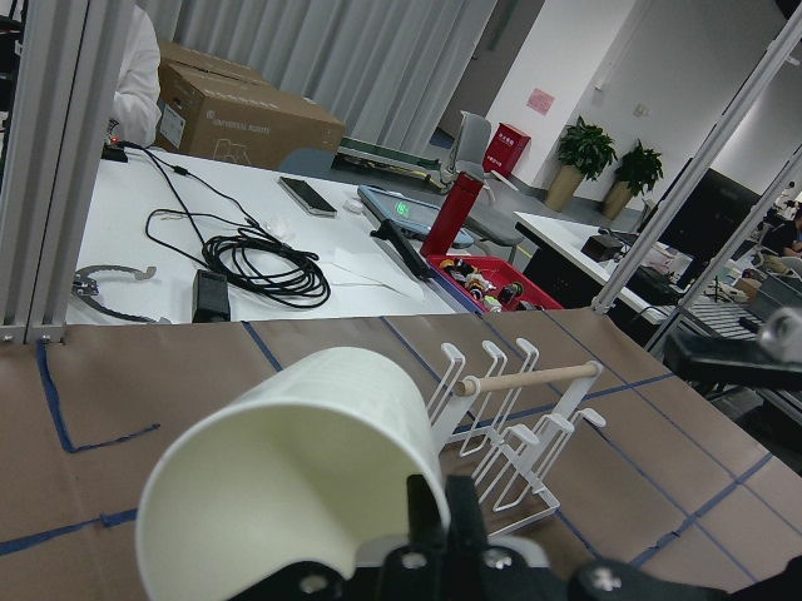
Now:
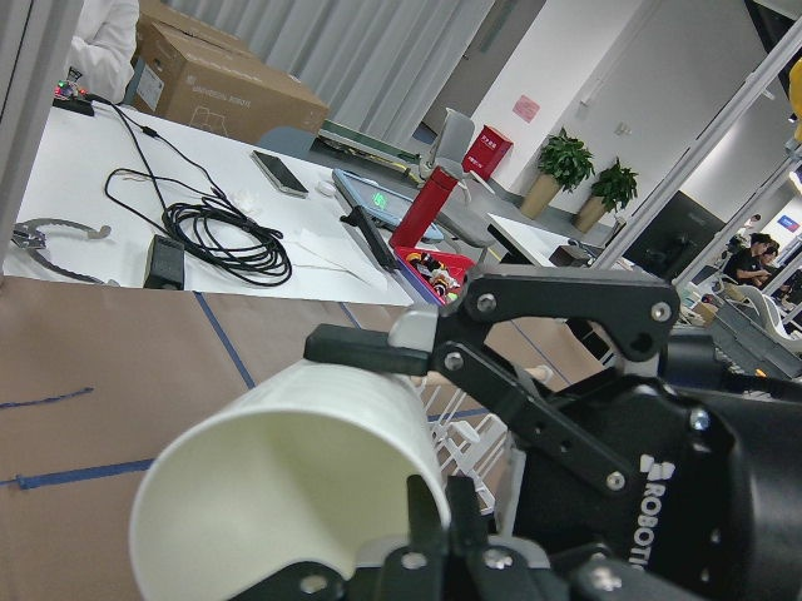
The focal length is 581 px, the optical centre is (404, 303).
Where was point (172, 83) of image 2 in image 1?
[193, 119]
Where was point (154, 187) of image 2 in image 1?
[191, 223]
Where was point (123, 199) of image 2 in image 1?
[164, 239]
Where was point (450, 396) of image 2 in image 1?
[502, 400]
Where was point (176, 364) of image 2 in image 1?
[233, 394]
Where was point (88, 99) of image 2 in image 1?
[120, 146]
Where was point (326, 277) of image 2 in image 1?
[364, 293]
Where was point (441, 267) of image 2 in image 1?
[475, 271]
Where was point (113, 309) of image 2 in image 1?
[169, 347]
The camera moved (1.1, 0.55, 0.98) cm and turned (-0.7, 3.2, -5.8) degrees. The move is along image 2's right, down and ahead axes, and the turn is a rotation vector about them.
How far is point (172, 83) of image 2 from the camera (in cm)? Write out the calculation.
In image 1: (193, 119)
Lens distortion: small
Corrected for the turn = (193, 119) rotated by (0.7, -3.2, 5.8) degrees = (175, 85)
Shift in x = 175 - 172 = 3 px, too small to triangulate
Depth by eye ≈ 266.0 cm
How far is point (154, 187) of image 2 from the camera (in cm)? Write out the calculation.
In image 1: (191, 223)
Lens distortion: small
Corrected for the turn = (191, 223) rotated by (0.7, -3.2, 5.8) degrees = (163, 191)
Shift in x = 163 - 154 = 9 px, too small to triangulate
Depth by eye ≈ 102.1 cm
